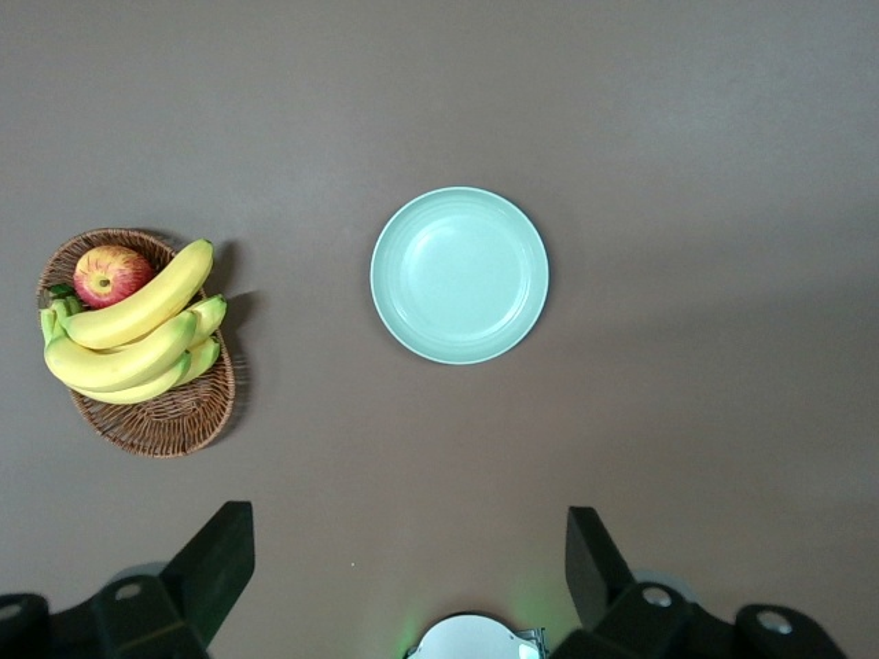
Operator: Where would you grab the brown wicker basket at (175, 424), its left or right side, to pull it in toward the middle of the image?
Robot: Right.
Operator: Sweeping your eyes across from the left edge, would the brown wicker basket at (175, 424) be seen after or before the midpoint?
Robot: Before.
